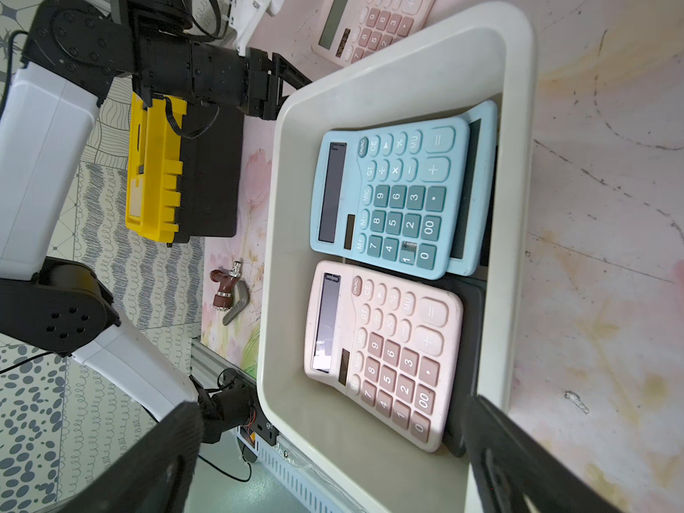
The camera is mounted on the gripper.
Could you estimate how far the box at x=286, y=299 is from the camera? about 11.7 inches
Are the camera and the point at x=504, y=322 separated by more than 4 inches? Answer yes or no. yes
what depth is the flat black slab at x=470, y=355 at about 8.4 inches
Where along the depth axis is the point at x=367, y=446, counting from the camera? about 9.4 inches
